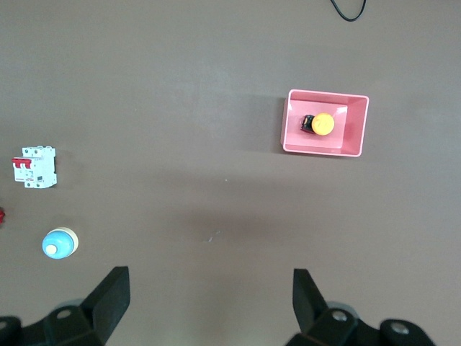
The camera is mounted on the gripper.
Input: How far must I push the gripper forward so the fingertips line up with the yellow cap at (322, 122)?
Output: 34.0cm
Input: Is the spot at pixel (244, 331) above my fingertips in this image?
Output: No
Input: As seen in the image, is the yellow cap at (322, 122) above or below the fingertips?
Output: Above
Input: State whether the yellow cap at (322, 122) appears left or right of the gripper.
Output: Right
